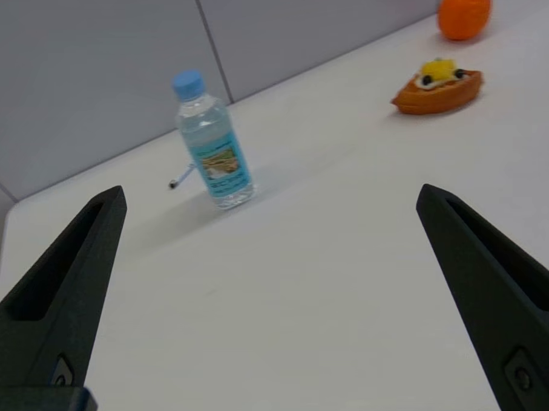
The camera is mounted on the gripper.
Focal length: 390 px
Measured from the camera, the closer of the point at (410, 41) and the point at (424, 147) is the point at (424, 147).
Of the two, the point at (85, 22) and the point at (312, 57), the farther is the point at (312, 57).
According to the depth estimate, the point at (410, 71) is 61.2cm from the camera.
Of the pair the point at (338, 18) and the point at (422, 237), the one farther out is the point at (338, 18).
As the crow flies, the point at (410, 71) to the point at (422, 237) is 31.8cm.
